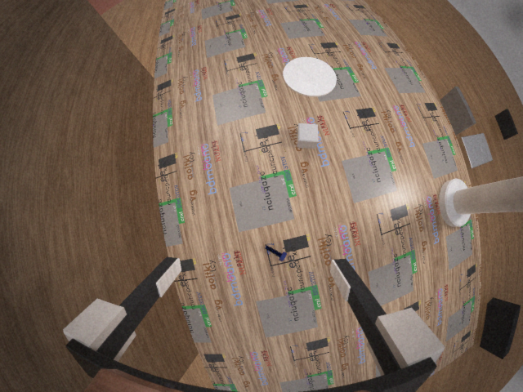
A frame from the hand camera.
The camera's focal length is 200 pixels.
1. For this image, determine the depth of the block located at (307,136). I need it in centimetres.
Somewhere near 28.0 cm.
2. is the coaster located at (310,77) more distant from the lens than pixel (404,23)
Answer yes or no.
no
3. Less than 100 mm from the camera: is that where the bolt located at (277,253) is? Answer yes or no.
no
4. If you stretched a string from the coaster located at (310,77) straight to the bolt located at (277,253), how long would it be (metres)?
Roughly 0.307 m.
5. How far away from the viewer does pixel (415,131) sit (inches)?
Approximately 11.6 in.
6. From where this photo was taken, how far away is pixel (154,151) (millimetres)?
It's 332 mm away.
